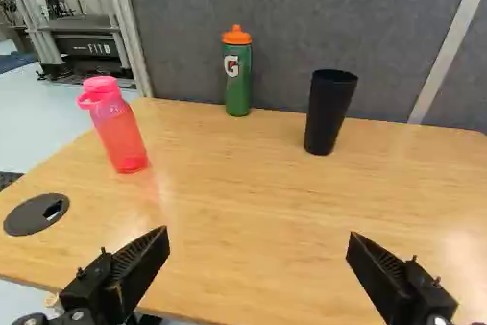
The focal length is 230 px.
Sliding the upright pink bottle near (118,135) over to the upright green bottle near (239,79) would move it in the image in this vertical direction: up.
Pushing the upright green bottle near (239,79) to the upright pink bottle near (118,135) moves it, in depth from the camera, closer
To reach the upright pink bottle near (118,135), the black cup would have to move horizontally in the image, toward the left.
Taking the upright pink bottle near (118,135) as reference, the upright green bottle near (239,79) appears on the right side in the photo.
